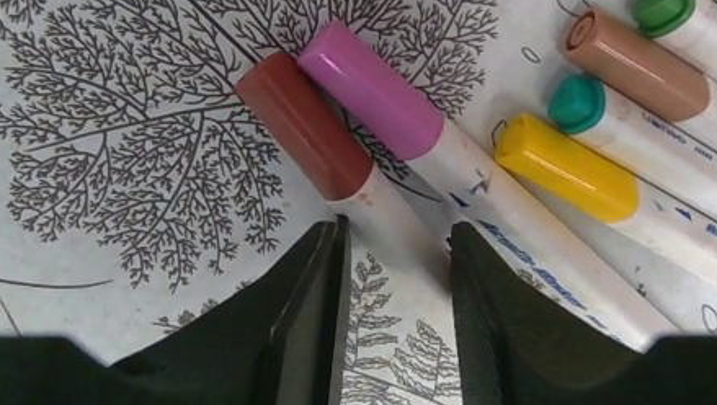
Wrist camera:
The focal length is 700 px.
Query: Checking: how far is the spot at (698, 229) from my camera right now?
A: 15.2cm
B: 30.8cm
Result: A: 15.2cm
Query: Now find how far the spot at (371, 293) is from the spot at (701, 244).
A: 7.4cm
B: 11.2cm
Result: A: 7.4cm
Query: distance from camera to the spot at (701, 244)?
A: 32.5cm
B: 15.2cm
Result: B: 15.2cm
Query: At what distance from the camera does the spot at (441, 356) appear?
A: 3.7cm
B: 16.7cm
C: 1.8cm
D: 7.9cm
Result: B: 16.7cm
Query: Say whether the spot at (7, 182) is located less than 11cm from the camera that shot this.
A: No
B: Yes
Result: A: No
